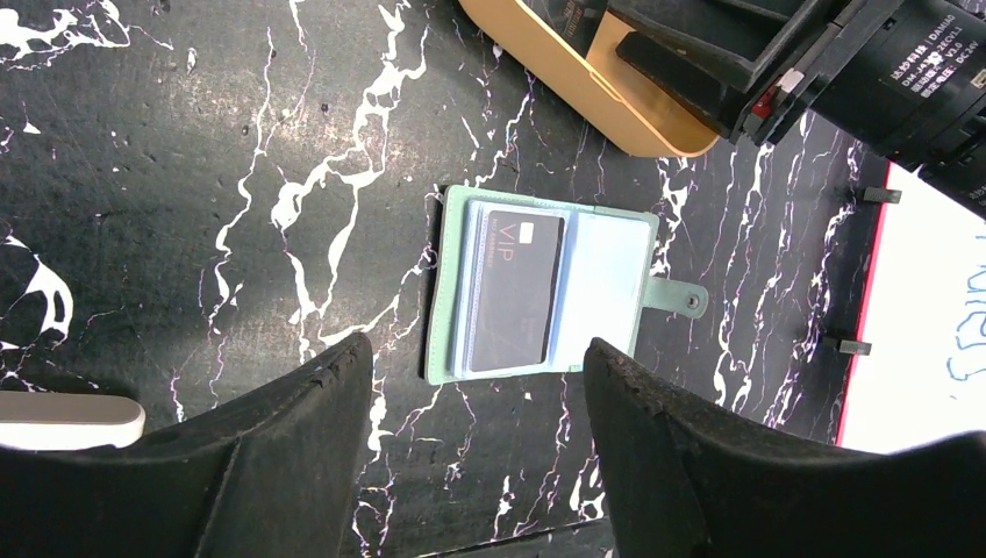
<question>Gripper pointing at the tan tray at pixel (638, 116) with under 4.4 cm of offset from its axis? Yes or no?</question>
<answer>No.</answer>
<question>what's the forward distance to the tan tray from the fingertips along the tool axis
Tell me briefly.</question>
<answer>It's 14.5 cm.</answer>
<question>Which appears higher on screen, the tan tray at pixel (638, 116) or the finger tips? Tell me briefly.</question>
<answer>The tan tray at pixel (638, 116) is higher in the frame.</answer>
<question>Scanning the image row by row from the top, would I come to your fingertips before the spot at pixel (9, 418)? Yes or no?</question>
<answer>Yes.</answer>
